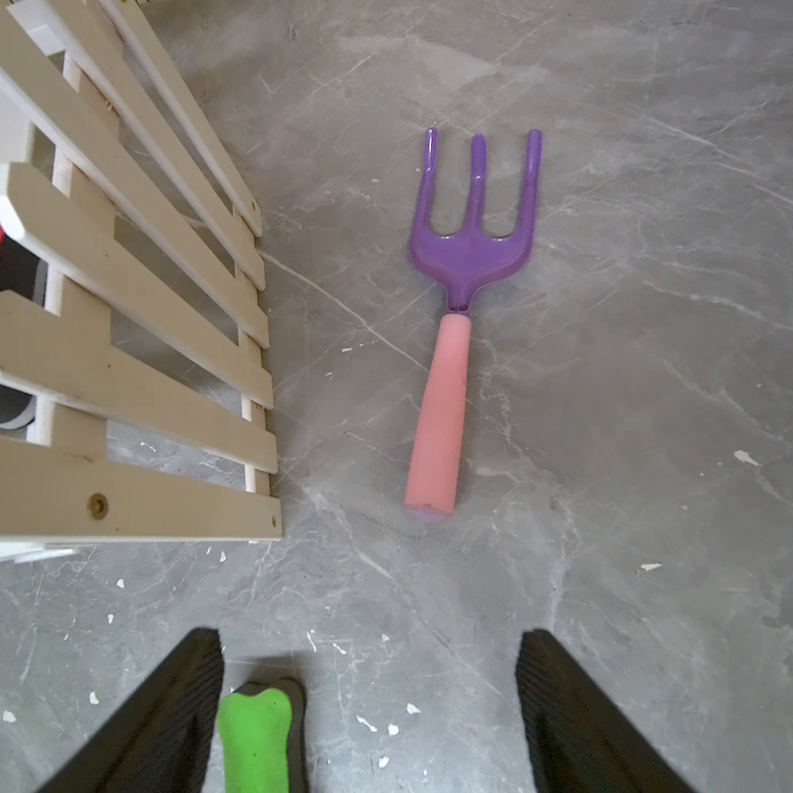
Current distance from fingertips to the purple garden fork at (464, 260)? Give it in cm.
21.8 centimeters
Fingertips: closer than 30 centimeters to the green eraser? Yes or no?
yes
